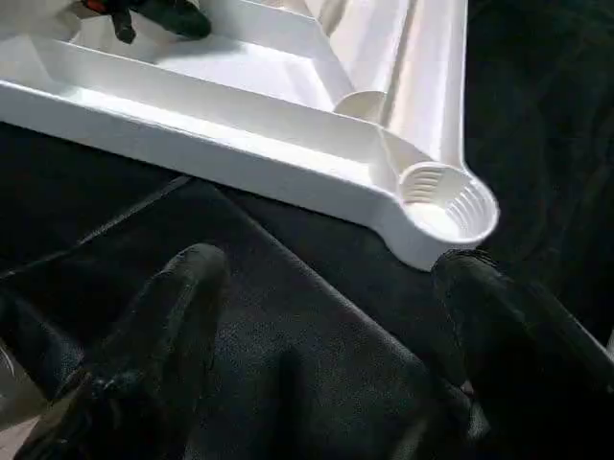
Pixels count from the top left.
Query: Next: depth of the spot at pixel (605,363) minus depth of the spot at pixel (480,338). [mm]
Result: Around -24 millimetres.
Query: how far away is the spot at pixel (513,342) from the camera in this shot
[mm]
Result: Around 71 millimetres.
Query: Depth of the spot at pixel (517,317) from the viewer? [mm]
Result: Around 70 millimetres.
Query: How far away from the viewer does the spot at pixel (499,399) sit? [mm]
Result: Around 78 millimetres.
